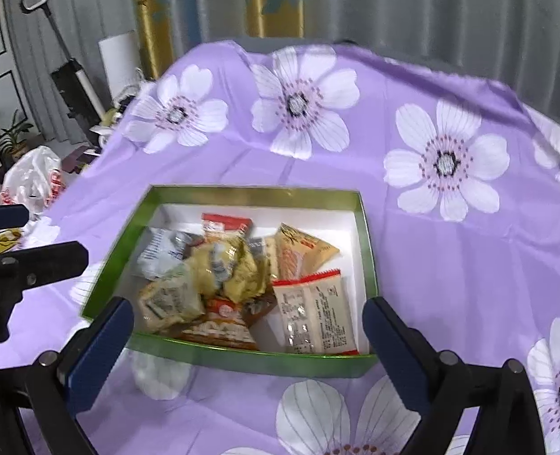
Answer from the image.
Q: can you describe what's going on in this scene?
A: a green-rimmed box full of small packets and wrappers sits on a purple cloth with big white flowers. black gripper parts come in from both sides of the view. there's some clutter in the background on the left, with grey curtains behind.
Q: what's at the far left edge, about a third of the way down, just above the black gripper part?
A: a white plastic bag
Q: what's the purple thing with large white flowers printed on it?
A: a tablecloth
Q: please estimate depth for point (118,41)
Answer in mm. Digits only.
A: 741
Q: Along the viewing direction, how far away is the orange packet at pixel (302,250) (mm)? Digits only.
A: 298
Q: Less than 2000 millimeters from the camera: is that where point (232,27) is?
A: Yes
